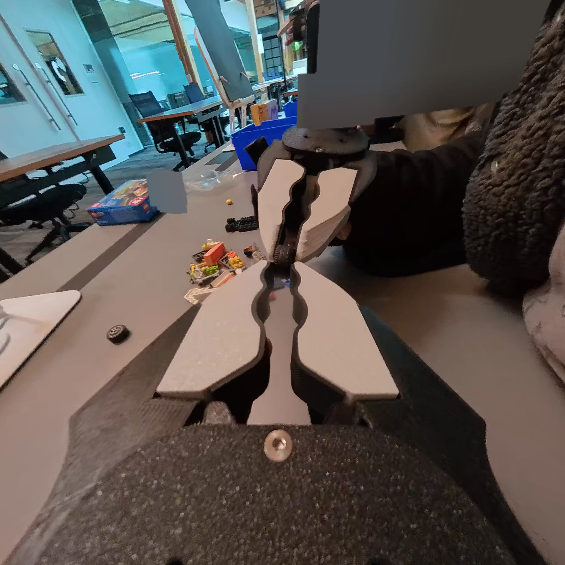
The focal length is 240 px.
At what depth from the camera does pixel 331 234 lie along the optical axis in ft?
0.509

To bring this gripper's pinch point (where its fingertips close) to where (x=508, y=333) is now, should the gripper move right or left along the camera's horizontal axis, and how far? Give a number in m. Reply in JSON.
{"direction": "right", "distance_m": 0.198}

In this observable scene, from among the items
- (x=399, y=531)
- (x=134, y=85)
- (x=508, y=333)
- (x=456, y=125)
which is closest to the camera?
(x=399, y=531)

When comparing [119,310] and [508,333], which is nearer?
[508,333]

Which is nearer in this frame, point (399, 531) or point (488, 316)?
point (399, 531)

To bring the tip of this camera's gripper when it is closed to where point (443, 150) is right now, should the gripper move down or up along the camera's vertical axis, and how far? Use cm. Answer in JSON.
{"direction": "up", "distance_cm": 13.7}

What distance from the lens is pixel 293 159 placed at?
20.0 cm

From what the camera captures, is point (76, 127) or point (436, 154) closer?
point (436, 154)

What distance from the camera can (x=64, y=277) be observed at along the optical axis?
1.321 ft

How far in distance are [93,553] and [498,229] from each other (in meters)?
0.235

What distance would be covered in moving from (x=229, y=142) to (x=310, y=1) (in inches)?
47.25

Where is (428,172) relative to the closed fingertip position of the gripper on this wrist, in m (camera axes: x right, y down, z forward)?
(0.158, -0.109, 0.111)

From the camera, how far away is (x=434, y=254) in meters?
0.275

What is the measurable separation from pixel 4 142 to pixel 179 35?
3186 millimetres

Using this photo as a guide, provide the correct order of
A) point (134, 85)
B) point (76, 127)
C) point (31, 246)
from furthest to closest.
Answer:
point (134, 85) → point (76, 127) → point (31, 246)

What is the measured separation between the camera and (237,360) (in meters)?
0.071

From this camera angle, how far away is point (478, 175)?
0.547 ft

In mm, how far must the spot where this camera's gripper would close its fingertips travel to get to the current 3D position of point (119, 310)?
278

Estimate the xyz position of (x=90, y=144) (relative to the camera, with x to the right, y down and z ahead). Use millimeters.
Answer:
(-1313, -946, 1620)

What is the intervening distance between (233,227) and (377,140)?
645 mm

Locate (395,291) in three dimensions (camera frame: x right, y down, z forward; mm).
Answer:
(125, 10, 262)

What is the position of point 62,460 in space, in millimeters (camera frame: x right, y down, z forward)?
(-172, 140, 186)

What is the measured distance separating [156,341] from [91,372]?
9.56 inches

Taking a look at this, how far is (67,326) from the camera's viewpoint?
12.10 inches

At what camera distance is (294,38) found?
19.6cm

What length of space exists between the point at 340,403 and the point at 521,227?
0.178 meters

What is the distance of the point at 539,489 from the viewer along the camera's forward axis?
13.5 centimetres
